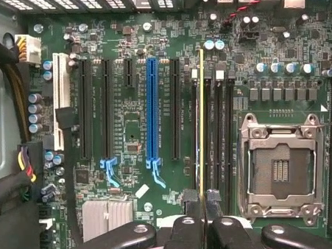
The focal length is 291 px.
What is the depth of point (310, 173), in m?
0.264
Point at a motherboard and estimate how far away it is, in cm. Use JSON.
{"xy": [126, 141], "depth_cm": 26.9}
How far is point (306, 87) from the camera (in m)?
0.262
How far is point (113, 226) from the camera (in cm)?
26.4
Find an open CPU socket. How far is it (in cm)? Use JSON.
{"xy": [279, 168], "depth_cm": 26.3}
